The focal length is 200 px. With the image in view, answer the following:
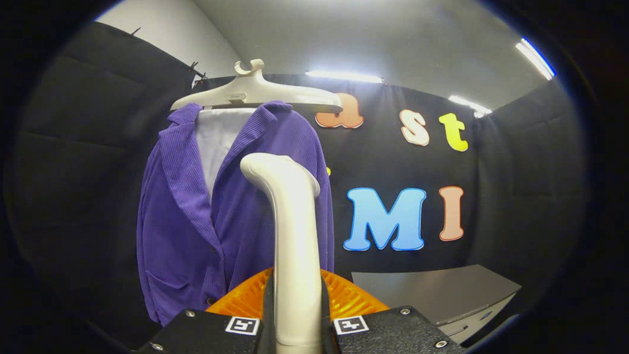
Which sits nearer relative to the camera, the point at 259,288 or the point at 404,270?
the point at 259,288

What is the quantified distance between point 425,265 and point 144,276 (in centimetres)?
99.2

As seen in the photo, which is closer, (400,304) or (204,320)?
(204,320)

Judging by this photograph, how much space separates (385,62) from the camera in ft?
7.717

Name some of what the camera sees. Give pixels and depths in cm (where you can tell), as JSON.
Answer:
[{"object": "orange ribbed dome", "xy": [352, 299], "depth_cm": 8.4}, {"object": "pale hanger", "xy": [257, 91]}, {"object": "garment steamer", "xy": [293, 249]}, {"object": "purple corduroy jacket", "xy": [188, 213], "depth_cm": 22.9}, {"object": "white shirt", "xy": [215, 141], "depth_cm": 30.7}]

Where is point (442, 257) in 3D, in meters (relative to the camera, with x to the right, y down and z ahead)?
(0.614, 0.417, 0.699)

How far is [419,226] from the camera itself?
0.747 m

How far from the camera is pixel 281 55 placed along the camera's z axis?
2.532 metres

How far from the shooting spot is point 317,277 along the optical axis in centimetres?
10.3

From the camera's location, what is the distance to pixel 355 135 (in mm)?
874

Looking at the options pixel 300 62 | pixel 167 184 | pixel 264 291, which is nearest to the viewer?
pixel 264 291

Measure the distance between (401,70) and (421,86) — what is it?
20.61 inches

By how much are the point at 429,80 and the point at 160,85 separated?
11.391 ft

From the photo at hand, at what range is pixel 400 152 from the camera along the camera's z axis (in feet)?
2.789

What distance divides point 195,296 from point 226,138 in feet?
1.048

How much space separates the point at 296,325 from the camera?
7.3 centimetres

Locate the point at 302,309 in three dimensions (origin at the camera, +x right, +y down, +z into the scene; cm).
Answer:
(-0.4, 8.1, 8.2)

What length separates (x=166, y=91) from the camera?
30.68 inches
